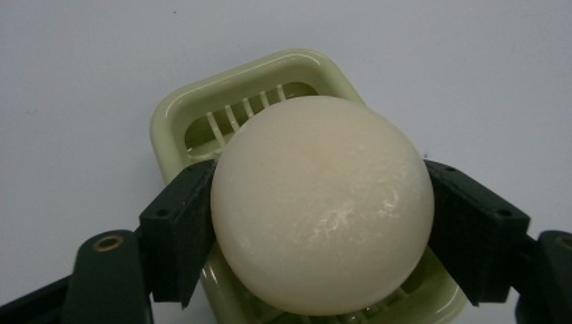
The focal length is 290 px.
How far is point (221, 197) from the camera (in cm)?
7.6
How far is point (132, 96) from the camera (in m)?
0.157
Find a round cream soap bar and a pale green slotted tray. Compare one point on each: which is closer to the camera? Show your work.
Round cream soap bar: at (323, 192), depth ≈ 7.1 cm
Pale green slotted tray: at (203, 111), depth ≈ 12.7 cm
Compare the depths: 7.1 < 12.7
Closer: round cream soap bar
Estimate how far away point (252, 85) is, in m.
0.131
